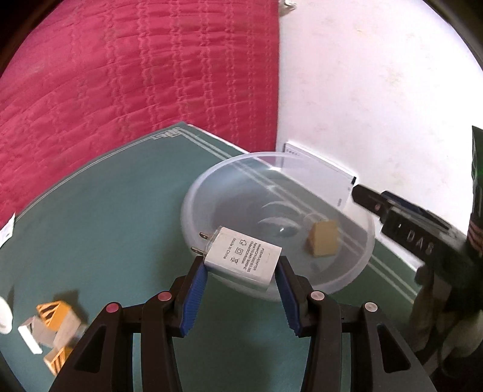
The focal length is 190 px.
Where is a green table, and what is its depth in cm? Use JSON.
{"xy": [106, 211], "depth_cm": 24.1}
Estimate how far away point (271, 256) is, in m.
0.108
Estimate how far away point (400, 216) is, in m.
0.080
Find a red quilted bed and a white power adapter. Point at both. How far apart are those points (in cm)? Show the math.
Red quilted bed: at (136, 75), depth ≈ 35.9 cm
White power adapter: at (241, 256), depth ≈ 10.7 cm
Offset in the image plane ≈ 51.5 cm
Depth offset = 35.9 - 10.7 = 25.2 cm
Straight-line distance = √(offset in the image plane² + depth offset²) = √(51.5² + 25.2²) = 57.3 cm
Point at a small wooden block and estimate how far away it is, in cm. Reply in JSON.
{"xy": [323, 238], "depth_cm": 18.4}
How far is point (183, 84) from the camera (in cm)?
47.3
